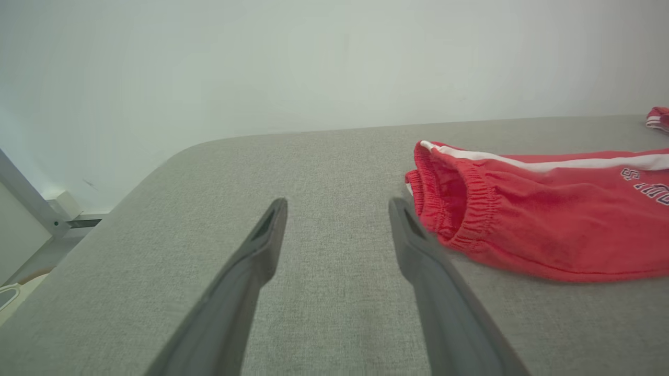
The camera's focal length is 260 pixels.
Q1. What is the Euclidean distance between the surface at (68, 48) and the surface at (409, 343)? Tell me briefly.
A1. That's roughly 0.859 meters.

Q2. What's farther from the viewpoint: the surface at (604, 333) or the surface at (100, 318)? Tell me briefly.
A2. That's the surface at (100, 318).

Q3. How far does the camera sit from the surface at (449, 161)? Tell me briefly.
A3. The depth is 0.213 meters.

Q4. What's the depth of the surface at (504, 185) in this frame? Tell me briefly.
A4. Its depth is about 0.189 meters.

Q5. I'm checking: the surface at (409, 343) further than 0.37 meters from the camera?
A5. no

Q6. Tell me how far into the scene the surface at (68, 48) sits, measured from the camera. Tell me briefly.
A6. Roughly 0.517 meters from the viewpoint.

